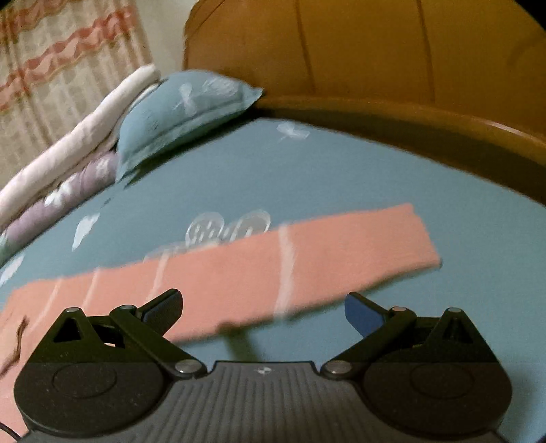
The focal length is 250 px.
Which object lies further away from the lens, point column 84, row 339 or point column 392, row 68? Reply in plain English.
As for point column 84, row 339 and point column 392, row 68, the farther away is point column 392, row 68.
From this vantage point, how far off is the blue pillow at pixel column 184, row 112? Reply in plain English.
The camera is separated from the blue pillow at pixel column 184, row 112 by 55.9 cm.
Depth ordering question: the wooden headboard at pixel column 392, row 58 in front of the outstretched sleeve at pixel column 273, row 262 relative to the camera? Return a boolean.
false
What's the straight distance from the outstretched sleeve at pixel column 273, row 262 over to the wooden headboard at pixel column 392, row 58? Reply in plain English.
The segment joining the outstretched sleeve at pixel column 273, row 262 and the wooden headboard at pixel column 392, row 58 has a length of 31.3 cm.
How far is point column 440, row 332 from where the picture was taken? Reply in plain English.
Measured from the camera, point column 440, row 332 is 6.3 cm away.
